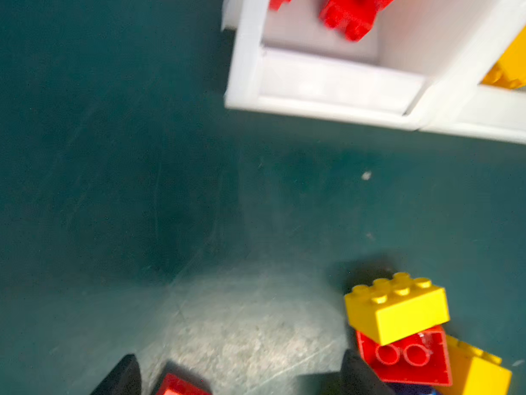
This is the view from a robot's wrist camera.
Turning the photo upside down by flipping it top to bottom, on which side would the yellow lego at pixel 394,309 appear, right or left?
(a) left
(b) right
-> b
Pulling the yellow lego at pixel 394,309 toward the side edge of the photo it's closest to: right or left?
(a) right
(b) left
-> a
